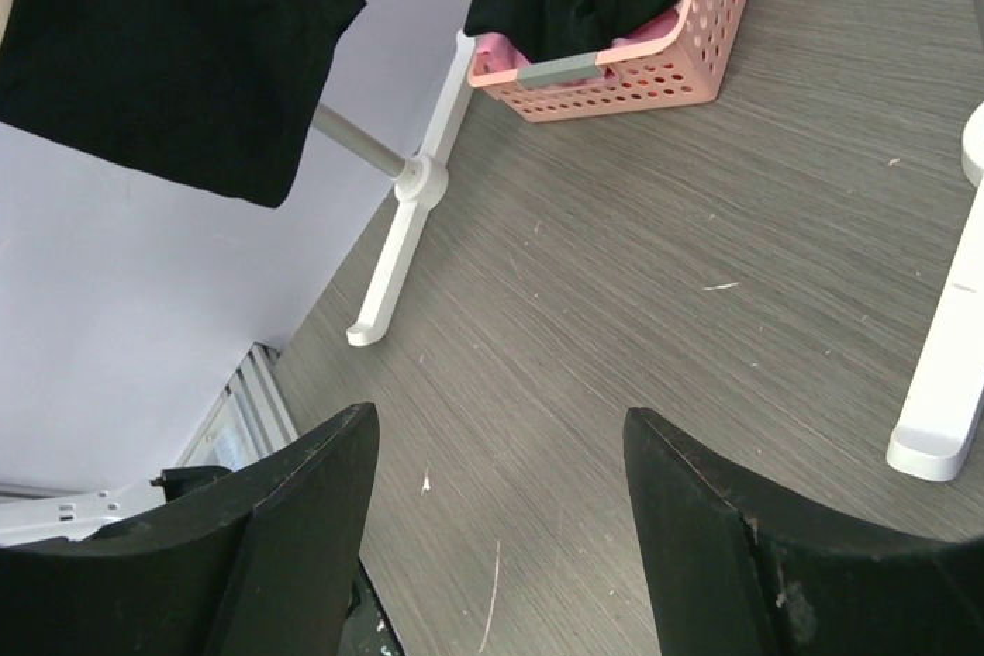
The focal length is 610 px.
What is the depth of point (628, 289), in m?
0.461
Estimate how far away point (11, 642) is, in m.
0.044
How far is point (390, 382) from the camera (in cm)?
60.9
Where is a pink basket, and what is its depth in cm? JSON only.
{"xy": [663, 71], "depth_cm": 43.9}
